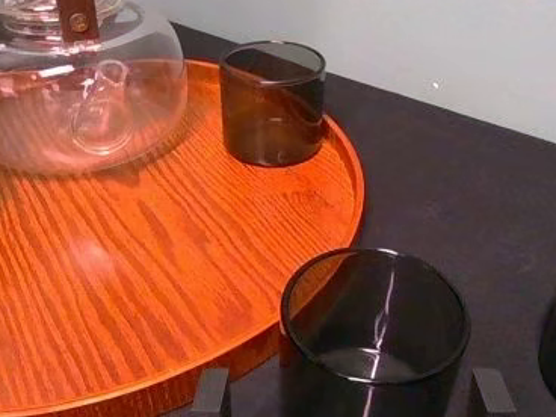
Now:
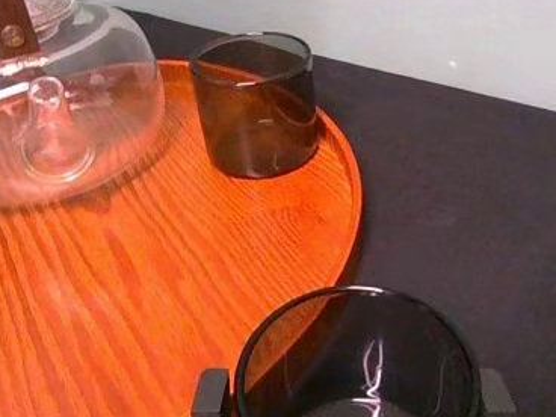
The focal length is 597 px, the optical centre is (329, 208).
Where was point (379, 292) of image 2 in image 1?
[393, 254]
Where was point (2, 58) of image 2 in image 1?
[64, 40]
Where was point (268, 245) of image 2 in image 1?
[282, 221]
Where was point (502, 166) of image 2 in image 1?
[477, 173]
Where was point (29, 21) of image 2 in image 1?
[93, 11]
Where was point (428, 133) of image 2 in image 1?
[414, 142]
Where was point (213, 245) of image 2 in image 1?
[234, 218]
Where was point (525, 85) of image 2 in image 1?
[497, 108]
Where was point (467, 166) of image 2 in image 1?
[448, 171]
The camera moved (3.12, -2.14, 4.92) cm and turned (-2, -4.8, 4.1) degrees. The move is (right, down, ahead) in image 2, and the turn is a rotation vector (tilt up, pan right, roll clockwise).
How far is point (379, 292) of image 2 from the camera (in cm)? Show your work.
Same point in image 1: (393, 254)
Lens distortion: small
Without the rotation = (393, 254) rotated by (2, 4.8, -4.1) degrees = (446, 227)
Parallax in x = 446 - 379 = 67 px
Pixels from centre = 446 - 329 = 117 px
Depth = (focal length * move right - pixels from centre * move ahead) / parallax = (597 * 3.12 - 117 * 4.92) / 67 = (1862.64 - 575.64) / 67 = 1287 / 67 = 19.2 cm
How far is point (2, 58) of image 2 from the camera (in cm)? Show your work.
Same point in image 1: (64, 40)
Lens distortion: small
Without the rotation = (64, 40) rotated by (2, 4.8, -4.1) degrees = (108, 41)
Parallax in x = 108 - 2 = 106 px
Pixels from centre = 108 - 329 = -221 px
Depth = (focal length * move right - pixels from centre * move ahead) / parallax = (597 * 3.12 - (-221) * 4.92) / 106 = (1862.64 - (-1087.32)) / 106 = 2949.96 / 106 = 27.8 cm
